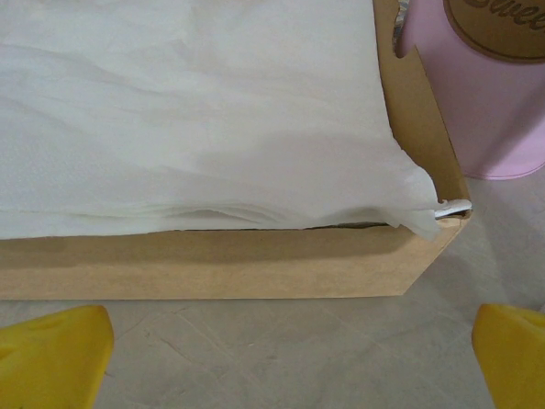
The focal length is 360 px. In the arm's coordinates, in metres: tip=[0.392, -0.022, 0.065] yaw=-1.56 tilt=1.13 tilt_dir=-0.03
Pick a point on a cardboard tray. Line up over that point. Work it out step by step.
Cardboard tray: pixel (229, 262)
Going straight down, the gripper lands at: (280, 368)
Offset right in the picture ≈ -0.019 m
Offset up in the picture ≈ 0.022 m
Picture right, in the arm's axes = (cos(yaw), sin(yaw)) = (cos(-1.56), sin(-1.56)) = (0.011, -1.000)
Picture up, in the arm's axes = (-sin(yaw), cos(yaw)) = (1.000, 0.011)
Move = offset right · picture right + offset up · picture up = -0.019 · (0.011, -1.000) + 0.022 · (1.000, 0.011) = (0.022, 0.019) m
New position = tip + move = (0.392, -0.022) + (0.022, 0.019) = (0.414, -0.003) m
Distance to move = √(0.022² + 0.019²) = 0.029 m
Lined up before moving (within 0.02 m)? 0.029 ≥ 0.02, so no
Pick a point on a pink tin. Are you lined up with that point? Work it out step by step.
Pink tin: pixel (505, 78)
Going straight down, the gripper lands at: (280, 368)
Offset right in the picture ≈ 0.085 m
Offset up in the picture ≈ 0.091 m
Picture right, in the arm's axes = (cos(yaw), sin(yaw)) = (cos(-1.56), sin(-1.56)) = (0.011, -1.000)
Picture up, in the arm's axes = (-sin(yaw), cos(yaw)) = (1.000, 0.011)
Move = offset right · picture right + offset up · picture up = 0.085 · (0.011, -1.000) + 0.091 · (1.000, 0.011) = (0.092, -0.084) m
New position = tip + move = (0.392, -0.022) + (0.092, -0.084) = (0.484, -0.106) m
Distance to move = √(0.092² + (-0.084)²) = 0.125 m
Lined up (within 0.02 m)? 0.125 ≥ 0.02, so no
